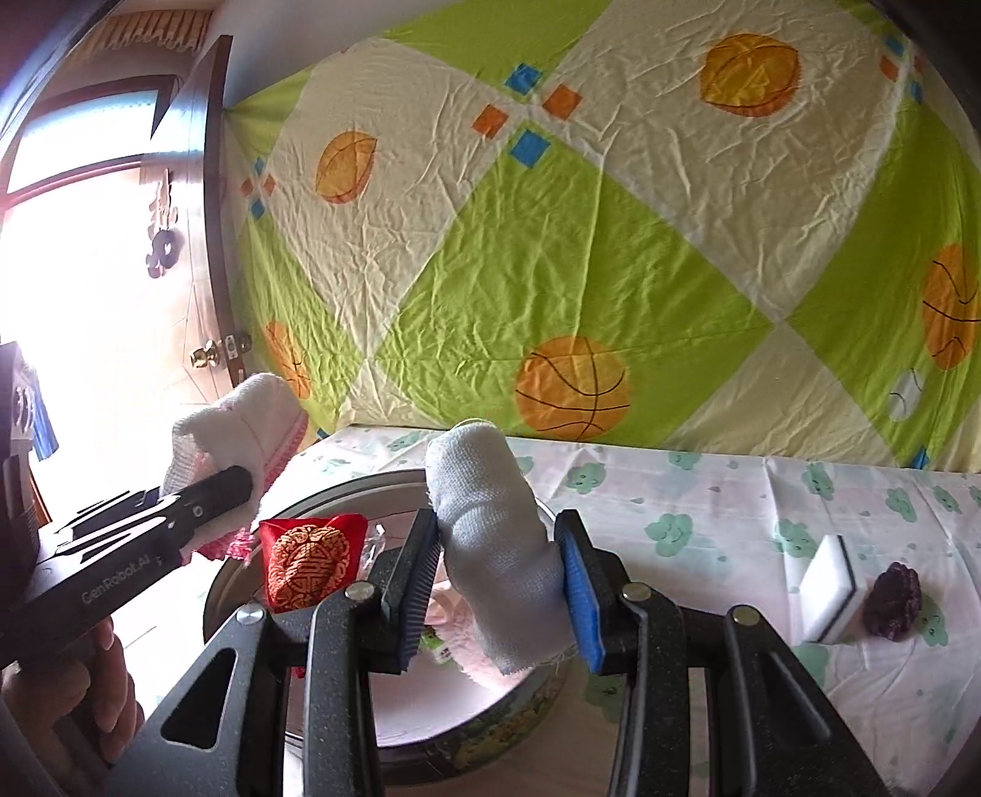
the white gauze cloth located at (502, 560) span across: 3.2 cm
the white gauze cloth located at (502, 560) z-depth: 10.2 cm
